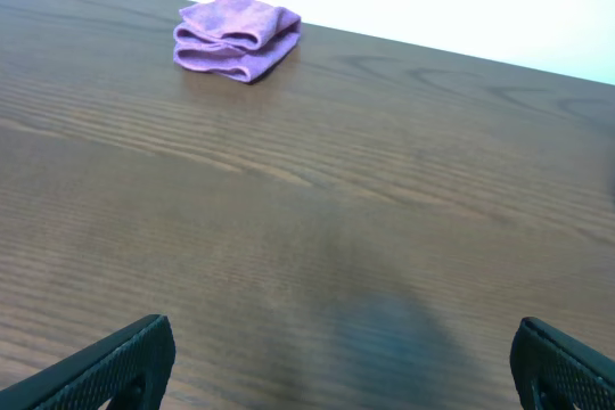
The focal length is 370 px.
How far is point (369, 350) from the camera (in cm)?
23.1
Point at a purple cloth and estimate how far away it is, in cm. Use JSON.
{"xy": [237, 34], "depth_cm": 40.4}
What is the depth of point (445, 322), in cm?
25.1
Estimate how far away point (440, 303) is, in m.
0.260
